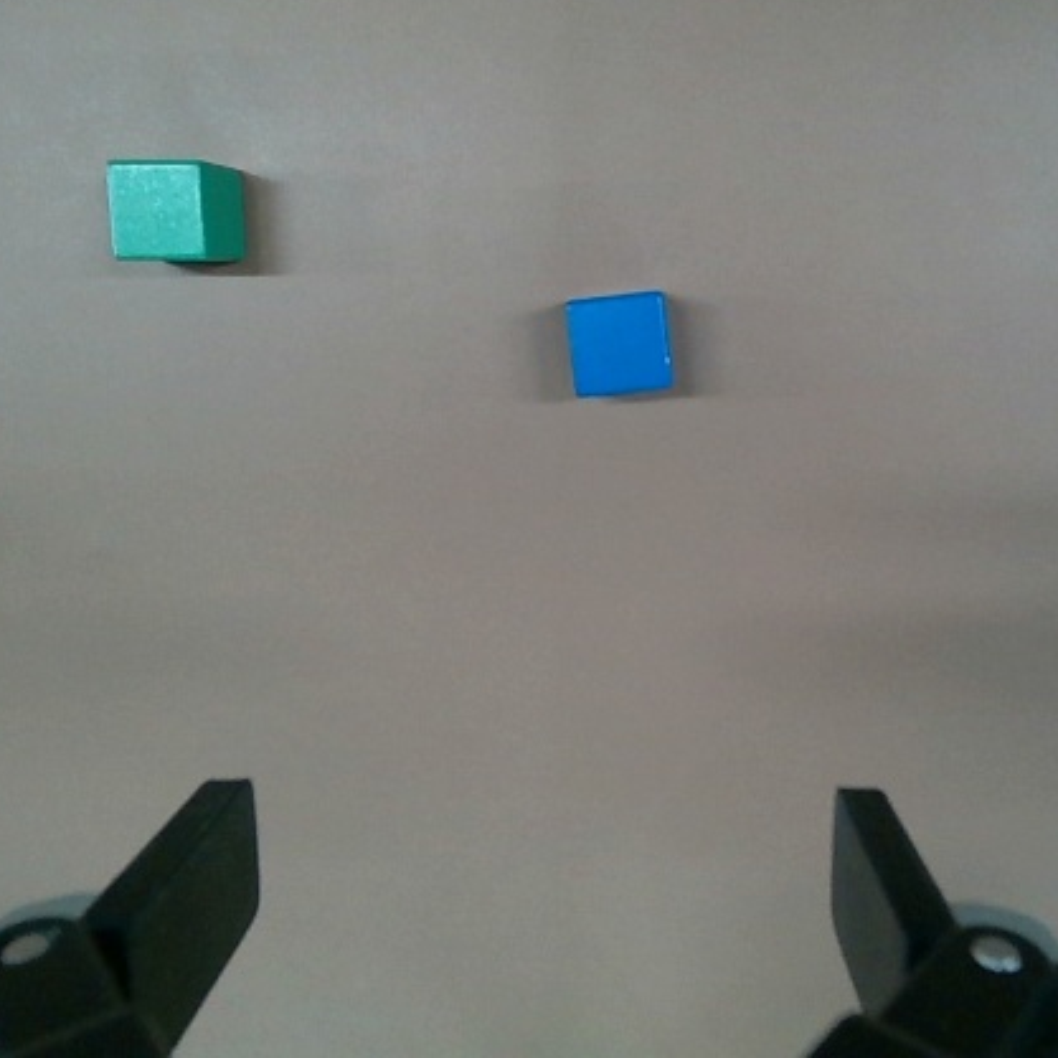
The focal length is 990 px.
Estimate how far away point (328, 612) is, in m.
0.58
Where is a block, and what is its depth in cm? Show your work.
Position in the image: (176, 209)
Endpoints: (176, 161), (176, 262)
Span in pixels = 262 − 161 = 101 px
Real span ≈ 5.1 cm
Distance = focal length × real span ÷ span in pixels = 990 × 5.1 ÷ 101 = 50.0 cm
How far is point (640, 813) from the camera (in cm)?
60.0
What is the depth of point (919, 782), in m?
0.59
